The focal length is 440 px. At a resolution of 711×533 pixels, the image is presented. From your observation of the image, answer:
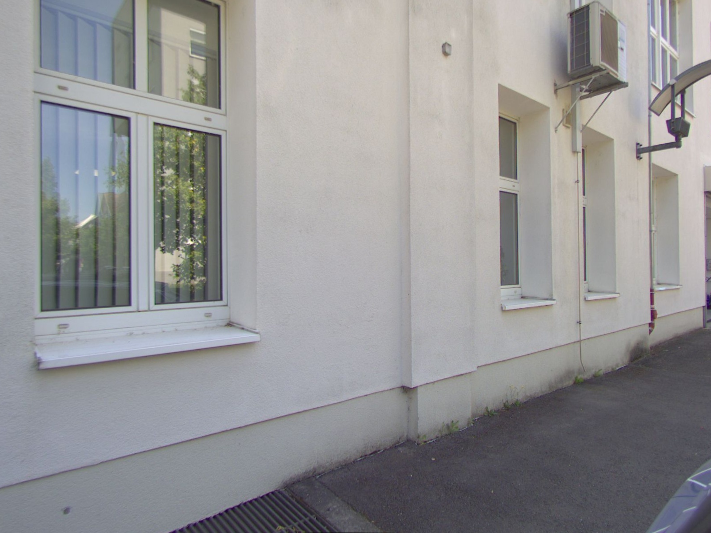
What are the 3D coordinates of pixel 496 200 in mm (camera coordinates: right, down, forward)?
(1682, -765, 5299)

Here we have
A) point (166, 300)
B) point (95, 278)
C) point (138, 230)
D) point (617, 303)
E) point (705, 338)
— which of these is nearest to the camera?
point (138, 230)

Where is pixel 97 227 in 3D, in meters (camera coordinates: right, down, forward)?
(-1.75, -0.26, 2.96)

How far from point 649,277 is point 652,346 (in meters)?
2.01

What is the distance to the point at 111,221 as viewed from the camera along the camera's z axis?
116 inches

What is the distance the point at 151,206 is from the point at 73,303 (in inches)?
32.0

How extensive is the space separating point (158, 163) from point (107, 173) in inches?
14.8

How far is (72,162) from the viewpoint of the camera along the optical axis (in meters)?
2.91

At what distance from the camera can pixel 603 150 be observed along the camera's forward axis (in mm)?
6820

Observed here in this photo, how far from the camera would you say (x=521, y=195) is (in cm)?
568

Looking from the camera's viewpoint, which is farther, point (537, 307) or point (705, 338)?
point (705, 338)

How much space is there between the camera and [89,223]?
293 cm

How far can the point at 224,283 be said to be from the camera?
3.10 meters

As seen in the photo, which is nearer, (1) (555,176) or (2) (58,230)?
(2) (58,230)

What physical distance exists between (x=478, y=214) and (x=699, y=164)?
9.12 m

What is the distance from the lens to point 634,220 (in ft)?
23.6

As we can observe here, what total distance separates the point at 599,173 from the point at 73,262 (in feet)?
23.0

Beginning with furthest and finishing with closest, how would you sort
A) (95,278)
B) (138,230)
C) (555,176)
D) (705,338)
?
1. (705,338)
2. (555,176)
3. (95,278)
4. (138,230)

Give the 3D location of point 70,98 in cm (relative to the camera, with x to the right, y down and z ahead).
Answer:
(-163, -92, 248)

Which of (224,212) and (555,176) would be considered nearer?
(224,212)

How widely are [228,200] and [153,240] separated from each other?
0.59 meters

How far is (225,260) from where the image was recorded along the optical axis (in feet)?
10.1

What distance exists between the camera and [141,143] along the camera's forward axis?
316 centimetres
